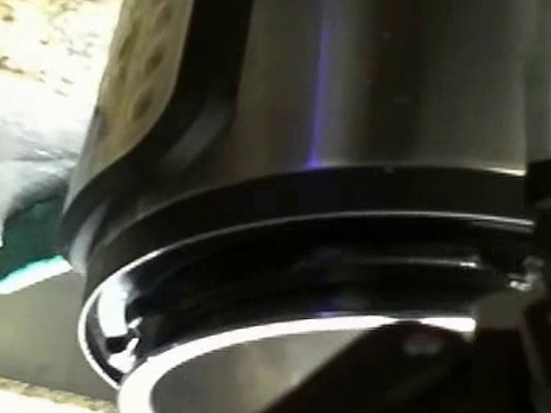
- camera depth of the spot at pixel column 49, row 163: 95.4 cm
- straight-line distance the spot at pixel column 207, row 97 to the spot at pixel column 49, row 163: 67.7 cm
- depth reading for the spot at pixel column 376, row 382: 11.3 cm
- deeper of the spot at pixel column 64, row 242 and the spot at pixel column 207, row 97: The spot at pixel column 64, row 242
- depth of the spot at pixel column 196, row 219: 28.8 cm
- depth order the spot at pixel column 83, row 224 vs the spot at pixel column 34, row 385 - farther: The spot at pixel column 34, row 385
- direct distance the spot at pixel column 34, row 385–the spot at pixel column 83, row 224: 75.8 cm
